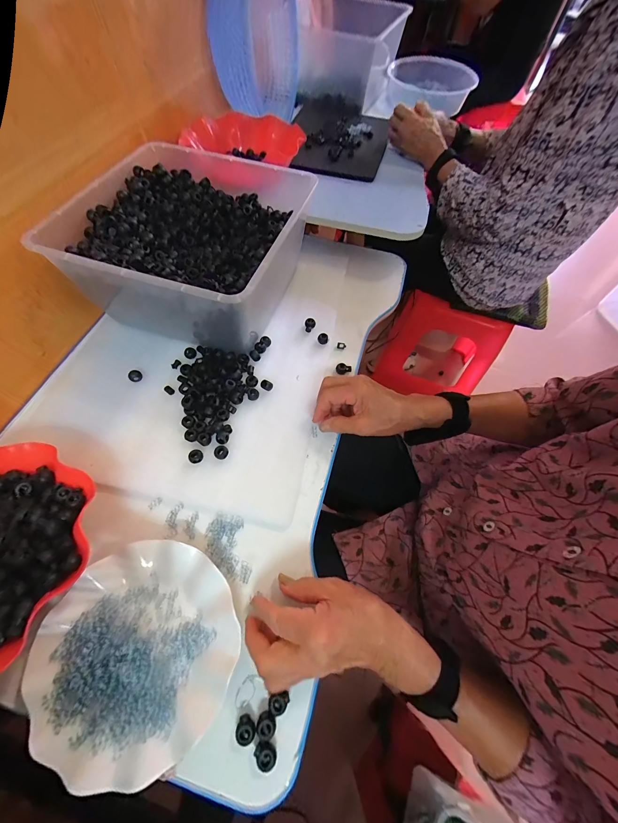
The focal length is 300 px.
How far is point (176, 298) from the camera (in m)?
0.401
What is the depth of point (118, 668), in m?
0.277
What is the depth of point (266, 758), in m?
0.258
